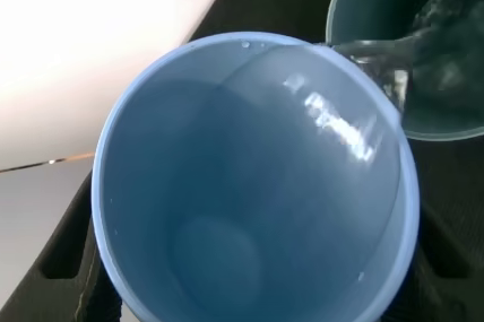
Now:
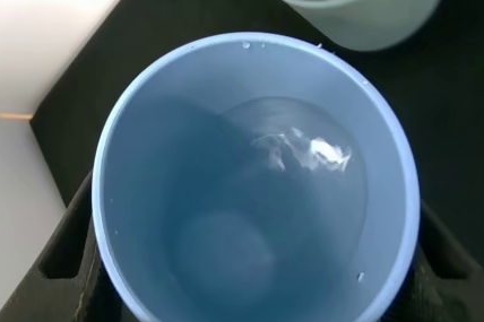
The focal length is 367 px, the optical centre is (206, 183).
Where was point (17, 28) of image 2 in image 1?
[97, 88]
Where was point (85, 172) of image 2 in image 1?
hidden
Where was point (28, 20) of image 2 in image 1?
[106, 79]
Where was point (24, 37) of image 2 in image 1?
[104, 93]
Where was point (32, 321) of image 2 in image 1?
on the gripper
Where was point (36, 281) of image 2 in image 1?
on the gripper
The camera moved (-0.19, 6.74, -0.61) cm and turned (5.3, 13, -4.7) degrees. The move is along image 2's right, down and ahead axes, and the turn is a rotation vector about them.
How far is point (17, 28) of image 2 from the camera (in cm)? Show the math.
Same point in image 1: (97, 88)
Lens distortion: small
With the camera's turn undone = (97, 88) rotated by (-5.3, -13, 4.7) degrees = (10, 103)
Disparity in y = 103 - 28 = 75 px
Pixels from centre = 103 - 183 = -80 px
Depth = (focal length * move down - pixels from centre * move ahead) / disparity = (367 * 6.74 - (-80) * (-0.61)) / 75 = (2473.58 - 48.8) / 75 = 2424.78 / 75 = 32.3 cm
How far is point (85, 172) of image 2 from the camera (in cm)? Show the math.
Same point in image 1: hidden, so can't triangulate
Depth by eye: about 37.9 cm
